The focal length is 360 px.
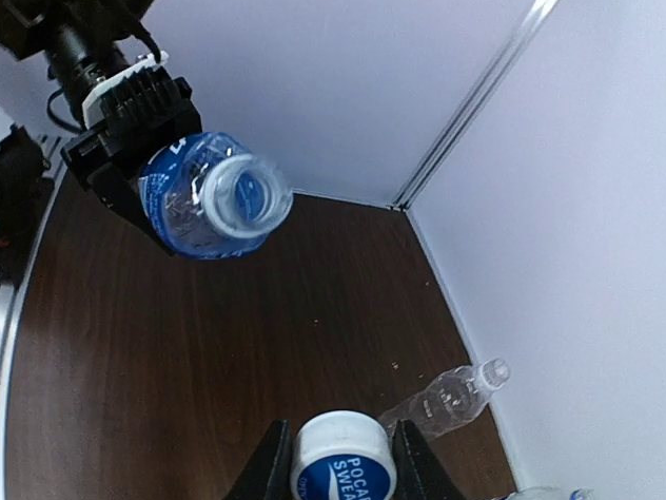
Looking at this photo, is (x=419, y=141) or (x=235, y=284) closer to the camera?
(x=235, y=284)

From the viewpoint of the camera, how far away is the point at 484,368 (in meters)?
0.320

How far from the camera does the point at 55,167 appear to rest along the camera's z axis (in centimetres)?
46.4

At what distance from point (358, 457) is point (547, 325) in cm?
55.0

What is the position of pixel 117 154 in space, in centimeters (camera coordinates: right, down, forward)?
(-13.4, -5.9, 19.0)

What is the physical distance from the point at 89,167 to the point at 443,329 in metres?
0.590

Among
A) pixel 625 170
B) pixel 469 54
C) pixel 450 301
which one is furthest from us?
pixel 450 301

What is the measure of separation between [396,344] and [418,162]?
0.431 metres

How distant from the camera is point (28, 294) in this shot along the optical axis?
33.7cm

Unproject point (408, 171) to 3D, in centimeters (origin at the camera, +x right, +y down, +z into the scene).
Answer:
(17.3, -18.1, 79.9)

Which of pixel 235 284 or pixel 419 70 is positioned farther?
pixel 419 70

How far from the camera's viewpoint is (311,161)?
708 mm

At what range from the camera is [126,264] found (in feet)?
1.429

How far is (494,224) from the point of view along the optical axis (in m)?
0.625

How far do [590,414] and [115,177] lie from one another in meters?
0.636

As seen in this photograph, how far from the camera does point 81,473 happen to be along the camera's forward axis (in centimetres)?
25.4

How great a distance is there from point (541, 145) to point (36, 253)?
0.811 meters

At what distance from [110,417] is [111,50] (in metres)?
0.355

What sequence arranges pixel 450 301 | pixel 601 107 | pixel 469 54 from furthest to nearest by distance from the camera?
pixel 450 301
pixel 469 54
pixel 601 107

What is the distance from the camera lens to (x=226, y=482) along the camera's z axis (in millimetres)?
321

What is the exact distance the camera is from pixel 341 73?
56.6 centimetres

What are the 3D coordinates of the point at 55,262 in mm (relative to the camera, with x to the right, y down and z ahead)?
(-376, 17, 383)

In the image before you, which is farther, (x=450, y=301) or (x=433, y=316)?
(x=450, y=301)
